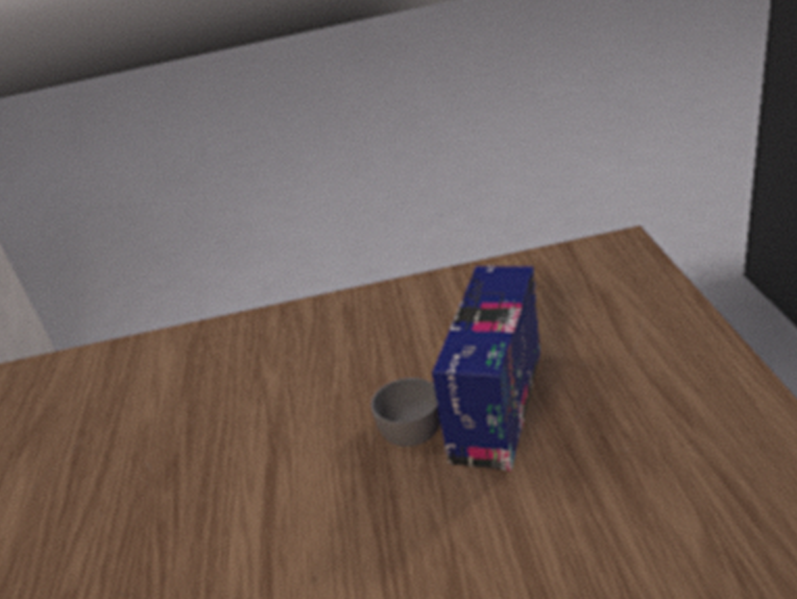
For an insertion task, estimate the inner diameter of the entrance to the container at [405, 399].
3.9 centimetres
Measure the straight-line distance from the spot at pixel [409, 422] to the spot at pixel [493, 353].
7.0 centimetres
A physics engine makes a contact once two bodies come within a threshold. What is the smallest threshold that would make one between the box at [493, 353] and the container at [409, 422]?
1.0 centimetres
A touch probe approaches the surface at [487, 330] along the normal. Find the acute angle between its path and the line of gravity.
0 deg
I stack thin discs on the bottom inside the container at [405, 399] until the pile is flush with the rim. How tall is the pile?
1.6 centimetres
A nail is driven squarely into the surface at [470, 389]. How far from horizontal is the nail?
0 deg
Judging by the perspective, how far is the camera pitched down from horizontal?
32 deg
